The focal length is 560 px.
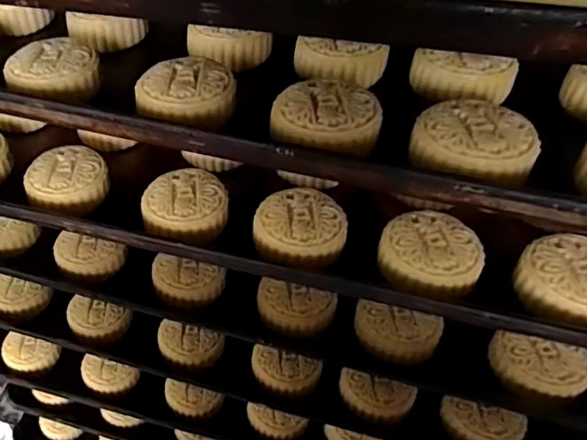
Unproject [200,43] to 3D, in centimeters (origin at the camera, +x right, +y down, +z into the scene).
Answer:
(-7.2, -13.5, 41.2)

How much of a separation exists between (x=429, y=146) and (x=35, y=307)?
17.55 inches

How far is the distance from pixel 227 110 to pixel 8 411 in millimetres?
582

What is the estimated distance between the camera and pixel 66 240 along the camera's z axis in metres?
0.494

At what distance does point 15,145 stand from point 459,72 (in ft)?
1.283

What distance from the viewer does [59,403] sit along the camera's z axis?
0.702 m

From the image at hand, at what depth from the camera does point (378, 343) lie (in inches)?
18.46

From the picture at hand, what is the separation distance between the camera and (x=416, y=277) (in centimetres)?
39.5

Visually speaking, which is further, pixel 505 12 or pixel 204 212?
pixel 204 212

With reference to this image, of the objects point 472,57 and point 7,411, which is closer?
point 472,57

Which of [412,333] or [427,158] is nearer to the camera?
[427,158]

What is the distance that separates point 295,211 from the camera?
1.360 feet

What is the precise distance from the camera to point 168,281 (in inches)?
18.97

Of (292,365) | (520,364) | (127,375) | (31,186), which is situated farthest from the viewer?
(127,375)

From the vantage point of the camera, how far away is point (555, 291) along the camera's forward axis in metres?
0.395

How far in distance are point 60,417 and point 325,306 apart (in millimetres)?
445

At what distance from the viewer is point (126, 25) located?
0.425 m

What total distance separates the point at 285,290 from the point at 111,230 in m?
0.159

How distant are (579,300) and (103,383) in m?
0.468

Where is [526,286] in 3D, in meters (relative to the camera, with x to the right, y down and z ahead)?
(0.149, 0.042, 0.405)

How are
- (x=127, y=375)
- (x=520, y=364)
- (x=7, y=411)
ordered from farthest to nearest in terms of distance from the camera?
(x=7, y=411) > (x=127, y=375) > (x=520, y=364)

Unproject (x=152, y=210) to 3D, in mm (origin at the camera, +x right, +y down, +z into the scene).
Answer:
(-107, -7, 407)

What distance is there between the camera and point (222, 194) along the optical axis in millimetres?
425
